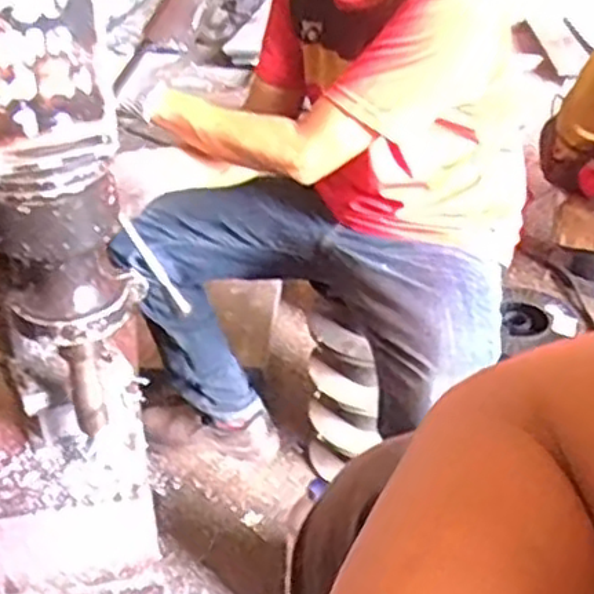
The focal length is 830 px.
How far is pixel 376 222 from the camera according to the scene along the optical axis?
125.3cm

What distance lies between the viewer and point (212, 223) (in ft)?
4.551

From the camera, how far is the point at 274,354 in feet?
6.258

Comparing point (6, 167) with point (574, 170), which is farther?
point (574, 170)

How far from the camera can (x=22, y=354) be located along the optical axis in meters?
1.065

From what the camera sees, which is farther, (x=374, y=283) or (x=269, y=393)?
(x=269, y=393)

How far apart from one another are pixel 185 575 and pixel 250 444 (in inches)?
12.23

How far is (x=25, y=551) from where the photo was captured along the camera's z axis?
4.433ft

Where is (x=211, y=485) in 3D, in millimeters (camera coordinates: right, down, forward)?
(-164, 363, 1601)

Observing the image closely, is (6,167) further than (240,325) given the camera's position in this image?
No

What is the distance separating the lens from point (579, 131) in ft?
6.685

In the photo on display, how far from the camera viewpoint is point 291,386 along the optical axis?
1.904 metres

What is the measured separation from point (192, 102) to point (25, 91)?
1.412 ft

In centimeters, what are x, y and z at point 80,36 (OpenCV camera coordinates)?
(-18.8, -22.6, 72.3)

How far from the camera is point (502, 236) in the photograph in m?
1.256

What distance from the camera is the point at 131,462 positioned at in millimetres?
1079

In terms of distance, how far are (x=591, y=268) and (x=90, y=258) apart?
1704 millimetres

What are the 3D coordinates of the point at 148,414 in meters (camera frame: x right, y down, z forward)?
(-0.297, 0.234, 1.667)

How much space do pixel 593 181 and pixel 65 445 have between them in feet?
4.903

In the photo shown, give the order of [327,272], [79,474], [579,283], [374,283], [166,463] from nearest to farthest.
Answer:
[79,474], [374,283], [327,272], [166,463], [579,283]

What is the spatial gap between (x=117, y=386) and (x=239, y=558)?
45.5 centimetres

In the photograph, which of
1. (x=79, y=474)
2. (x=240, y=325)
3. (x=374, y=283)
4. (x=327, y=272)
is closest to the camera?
(x=79, y=474)

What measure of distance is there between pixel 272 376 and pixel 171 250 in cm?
54.8
